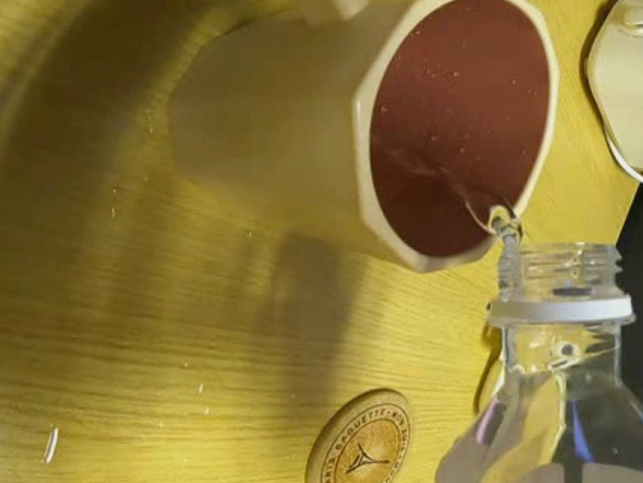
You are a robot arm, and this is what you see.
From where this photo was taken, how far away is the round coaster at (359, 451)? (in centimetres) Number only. 26.0
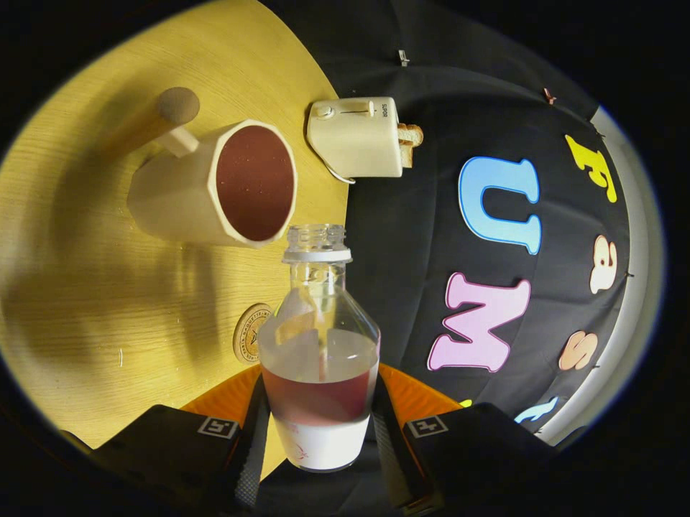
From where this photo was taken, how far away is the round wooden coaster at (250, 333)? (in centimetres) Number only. 24.7
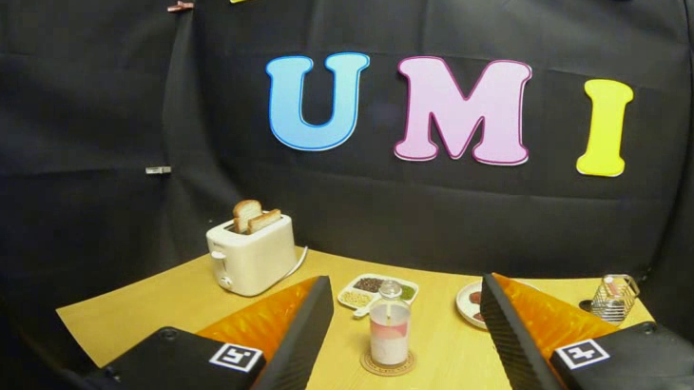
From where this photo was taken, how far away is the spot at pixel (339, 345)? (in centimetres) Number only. 49.1
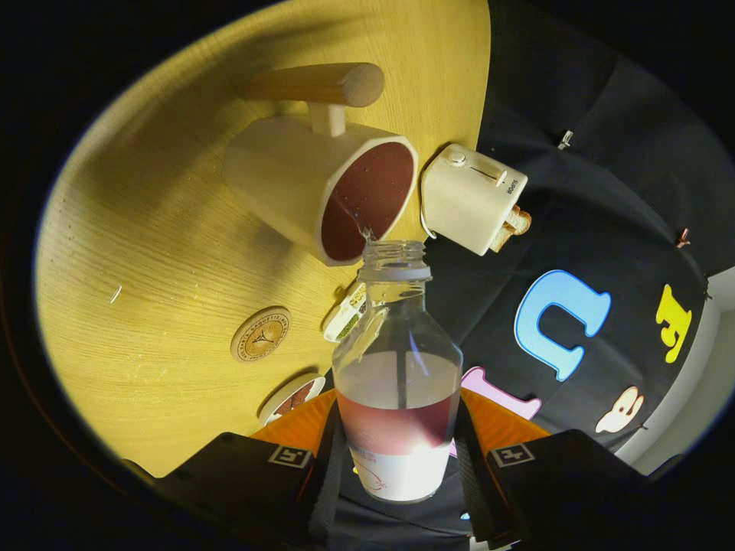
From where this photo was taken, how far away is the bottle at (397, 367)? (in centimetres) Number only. 8.9
